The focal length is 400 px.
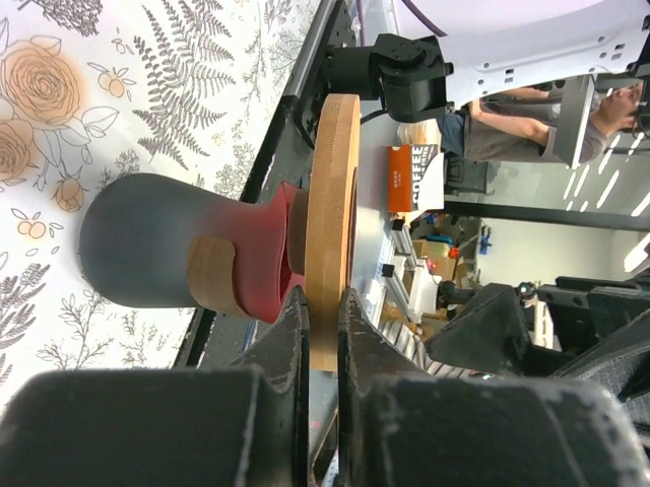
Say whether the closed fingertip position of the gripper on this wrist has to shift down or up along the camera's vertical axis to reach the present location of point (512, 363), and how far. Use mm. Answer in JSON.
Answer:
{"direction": "down", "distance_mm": 59}

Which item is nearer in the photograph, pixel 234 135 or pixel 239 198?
pixel 234 135

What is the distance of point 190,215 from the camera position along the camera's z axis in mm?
235

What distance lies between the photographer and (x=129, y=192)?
0.240 metres

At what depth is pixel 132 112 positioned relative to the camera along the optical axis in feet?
0.838

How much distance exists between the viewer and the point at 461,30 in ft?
2.193

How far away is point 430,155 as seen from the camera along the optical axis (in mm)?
797

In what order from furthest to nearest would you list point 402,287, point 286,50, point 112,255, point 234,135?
point 402,287 > point 286,50 > point 234,135 > point 112,255

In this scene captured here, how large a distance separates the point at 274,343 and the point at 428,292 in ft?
3.579

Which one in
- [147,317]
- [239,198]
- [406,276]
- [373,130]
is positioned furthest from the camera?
[406,276]

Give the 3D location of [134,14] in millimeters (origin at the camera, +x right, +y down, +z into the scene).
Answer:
(-124, -145, 248)

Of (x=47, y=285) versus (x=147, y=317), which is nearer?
(x=47, y=285)

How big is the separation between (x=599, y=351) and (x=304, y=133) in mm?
373

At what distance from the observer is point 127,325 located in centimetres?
27.2

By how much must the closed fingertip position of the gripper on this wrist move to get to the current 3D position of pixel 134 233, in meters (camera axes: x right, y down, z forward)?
(-0.111, -0.026, 0.079)

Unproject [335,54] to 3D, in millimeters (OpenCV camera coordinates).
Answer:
(5, -230, 479)

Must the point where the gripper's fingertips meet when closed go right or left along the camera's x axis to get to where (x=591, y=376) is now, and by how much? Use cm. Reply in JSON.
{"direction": "right", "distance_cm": 11.0}

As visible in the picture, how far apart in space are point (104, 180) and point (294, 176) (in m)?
0.240

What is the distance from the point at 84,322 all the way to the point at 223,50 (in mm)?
234

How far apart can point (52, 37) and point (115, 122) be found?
0.052 meters

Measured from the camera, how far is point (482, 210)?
2.713 metres

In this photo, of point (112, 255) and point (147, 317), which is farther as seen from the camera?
point (147, 317)

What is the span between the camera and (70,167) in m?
0.223

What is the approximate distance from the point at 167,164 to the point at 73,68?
3.31 inches

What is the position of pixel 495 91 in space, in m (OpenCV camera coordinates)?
(0.181, -0.169, 0.437)

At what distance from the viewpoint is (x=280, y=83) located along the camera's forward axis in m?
0.414

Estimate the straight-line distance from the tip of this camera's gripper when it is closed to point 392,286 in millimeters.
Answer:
803
